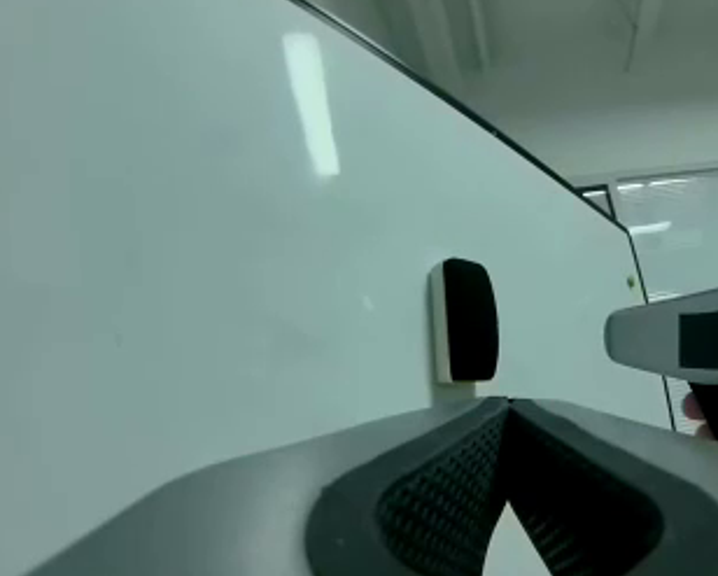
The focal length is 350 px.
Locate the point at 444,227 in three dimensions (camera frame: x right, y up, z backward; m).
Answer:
(0.088, 0.064, -0.367)

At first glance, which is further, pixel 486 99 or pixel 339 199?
pixel 486 99

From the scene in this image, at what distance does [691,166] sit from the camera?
50.17 inches

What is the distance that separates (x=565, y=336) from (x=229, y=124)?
0.464 m

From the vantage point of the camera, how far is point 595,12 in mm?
1562

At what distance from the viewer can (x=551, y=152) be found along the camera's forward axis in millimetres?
1735

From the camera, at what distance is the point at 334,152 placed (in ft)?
1.033

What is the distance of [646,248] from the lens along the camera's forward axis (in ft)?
4.524

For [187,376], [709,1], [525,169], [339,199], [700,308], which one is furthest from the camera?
[709,1]

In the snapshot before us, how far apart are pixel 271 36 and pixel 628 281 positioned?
802 mm

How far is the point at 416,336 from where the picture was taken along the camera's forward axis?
0.312 m

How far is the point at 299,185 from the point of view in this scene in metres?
0.290

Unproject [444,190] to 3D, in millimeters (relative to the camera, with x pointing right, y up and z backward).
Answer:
(92, 111, -382)

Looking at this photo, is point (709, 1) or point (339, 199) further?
point (709, 1)

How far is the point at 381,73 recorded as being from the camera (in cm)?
37.4

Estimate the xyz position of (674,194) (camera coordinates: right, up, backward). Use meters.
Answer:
(1.674, 0.473, -1.332)

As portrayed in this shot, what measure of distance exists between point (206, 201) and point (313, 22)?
24.1 centimetres

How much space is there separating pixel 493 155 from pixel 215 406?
1.470 feet

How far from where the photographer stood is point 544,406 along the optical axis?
9.3 cm

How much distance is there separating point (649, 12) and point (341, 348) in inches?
104.45

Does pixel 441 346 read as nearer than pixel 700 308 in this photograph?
No

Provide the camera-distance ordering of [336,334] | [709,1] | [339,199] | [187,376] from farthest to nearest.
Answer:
[709,1], [339,199], [336,334], [187,376]

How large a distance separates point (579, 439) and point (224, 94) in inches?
12.55
